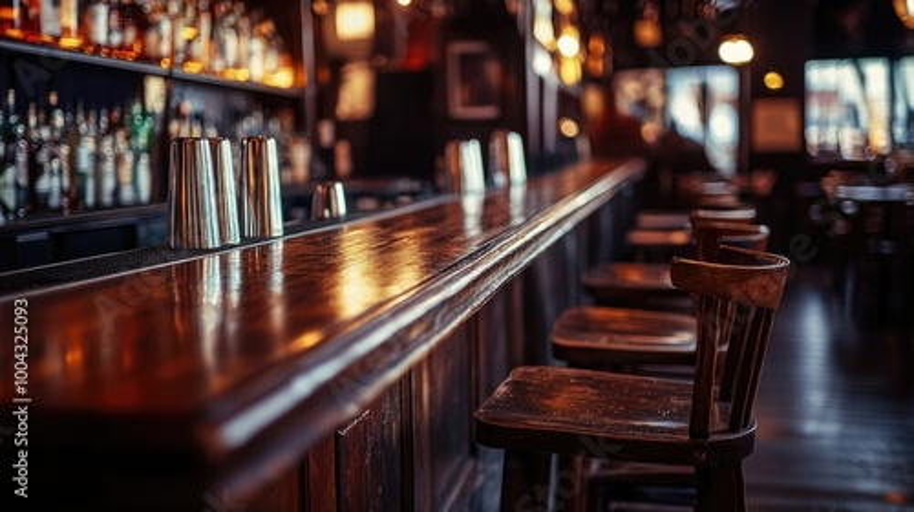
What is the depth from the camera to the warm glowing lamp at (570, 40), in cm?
739.1
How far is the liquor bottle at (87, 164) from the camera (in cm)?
345.3
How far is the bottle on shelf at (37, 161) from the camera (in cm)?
321.3
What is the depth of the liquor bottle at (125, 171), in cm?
362.7
